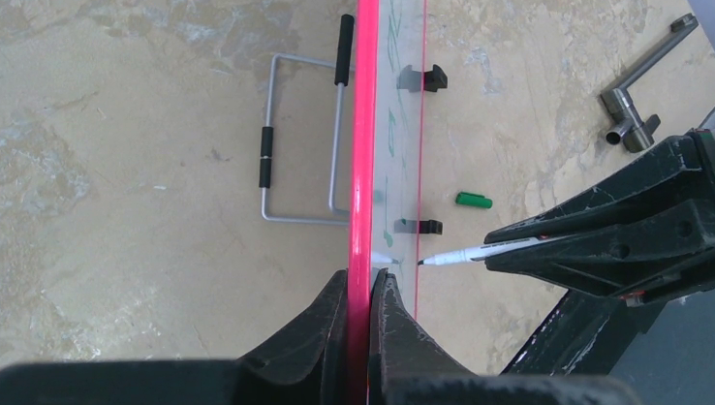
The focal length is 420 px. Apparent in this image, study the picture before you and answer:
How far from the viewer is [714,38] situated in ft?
1.886

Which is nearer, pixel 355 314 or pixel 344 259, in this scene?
pixel 355 314

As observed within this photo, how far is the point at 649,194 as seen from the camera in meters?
0.196

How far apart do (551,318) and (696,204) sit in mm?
333

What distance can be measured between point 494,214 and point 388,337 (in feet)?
1.302

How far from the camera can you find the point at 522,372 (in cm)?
45.1

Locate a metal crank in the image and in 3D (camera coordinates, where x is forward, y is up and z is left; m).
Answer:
[637, 121], at (0.488, 0.100, -0.344)

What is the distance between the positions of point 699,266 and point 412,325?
7.44 inches

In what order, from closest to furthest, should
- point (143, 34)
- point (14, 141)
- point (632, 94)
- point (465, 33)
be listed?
point (14, 141)
point (143, 34)
point (465, 33)
point (632, 94)

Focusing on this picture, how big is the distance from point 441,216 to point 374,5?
1.096 feet

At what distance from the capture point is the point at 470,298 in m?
0.443

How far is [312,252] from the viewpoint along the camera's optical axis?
0.393 meters

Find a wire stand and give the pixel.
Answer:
(302, 140)

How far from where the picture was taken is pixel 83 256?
0.342 m

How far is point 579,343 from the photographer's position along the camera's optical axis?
0.475m

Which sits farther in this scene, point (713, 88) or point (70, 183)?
point (713, 88)

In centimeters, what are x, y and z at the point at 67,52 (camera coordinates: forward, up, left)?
(34.5, 11.8, 22.9)

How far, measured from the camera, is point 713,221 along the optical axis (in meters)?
0.172

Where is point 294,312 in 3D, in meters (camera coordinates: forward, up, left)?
(0.386, -0.102, 0.058)
